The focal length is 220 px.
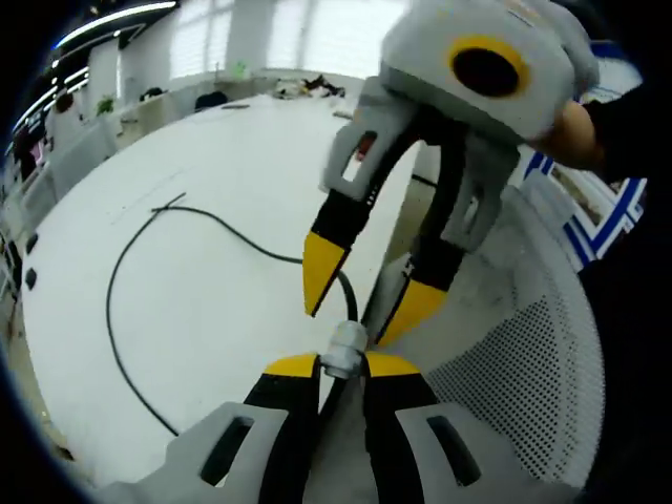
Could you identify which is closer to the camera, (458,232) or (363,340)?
(458,232)

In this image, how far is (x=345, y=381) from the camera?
0.766ft

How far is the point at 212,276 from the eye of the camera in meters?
0.290

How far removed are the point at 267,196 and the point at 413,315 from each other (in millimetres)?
407

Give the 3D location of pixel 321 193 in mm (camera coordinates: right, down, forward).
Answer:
(-38, -130, 466)

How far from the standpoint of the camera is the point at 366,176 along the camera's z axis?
0.092 meters

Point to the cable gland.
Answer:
(343, 344)

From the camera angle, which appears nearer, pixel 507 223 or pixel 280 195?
pixel 507 223

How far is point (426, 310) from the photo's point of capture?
96 millimetres

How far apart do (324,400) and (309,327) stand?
96 mm

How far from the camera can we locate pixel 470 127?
7.4cm

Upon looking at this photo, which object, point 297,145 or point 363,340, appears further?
point 297,145

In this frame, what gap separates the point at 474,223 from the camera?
0.279 feet

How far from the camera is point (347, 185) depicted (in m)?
0.094

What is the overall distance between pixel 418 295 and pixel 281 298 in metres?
0.230

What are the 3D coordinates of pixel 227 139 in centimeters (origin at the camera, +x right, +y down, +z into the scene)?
(-38.2, -39.1, 61.6)

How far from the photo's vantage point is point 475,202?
0.085m

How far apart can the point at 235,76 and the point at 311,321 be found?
2762 mm
